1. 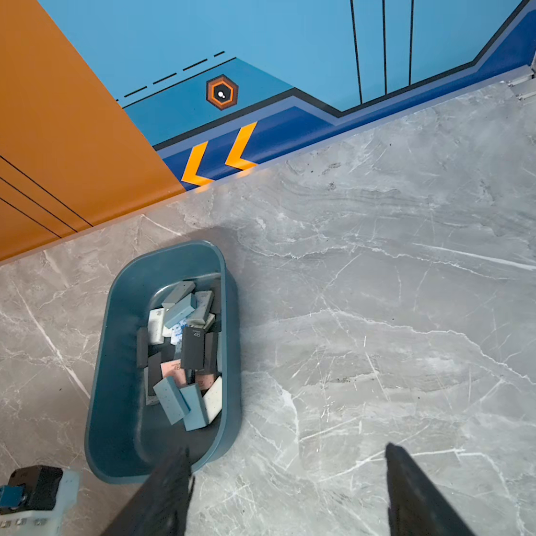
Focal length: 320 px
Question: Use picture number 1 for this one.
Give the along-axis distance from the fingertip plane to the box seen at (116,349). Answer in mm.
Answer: That'd be 257 mm.

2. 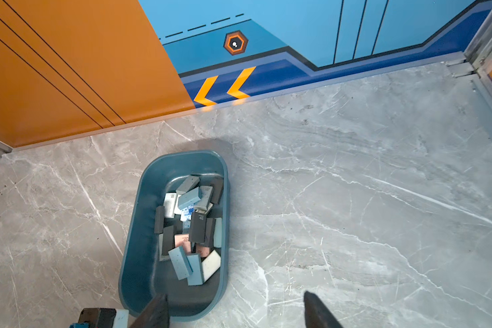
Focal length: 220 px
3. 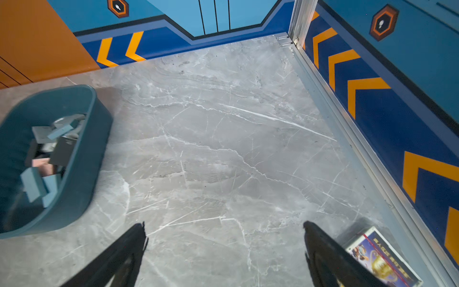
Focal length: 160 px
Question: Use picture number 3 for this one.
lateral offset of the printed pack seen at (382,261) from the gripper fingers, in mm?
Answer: Close to 182 mm right.

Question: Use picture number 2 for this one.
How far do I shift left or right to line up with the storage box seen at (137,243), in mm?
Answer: 166 mm left to line up with the storage box seen at (137,243).

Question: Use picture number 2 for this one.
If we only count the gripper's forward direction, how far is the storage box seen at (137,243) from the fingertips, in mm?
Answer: The storage box seen at (137,243) is 226 mm ahead.

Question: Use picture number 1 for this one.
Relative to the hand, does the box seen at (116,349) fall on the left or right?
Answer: Left for the box seen at (116,349).

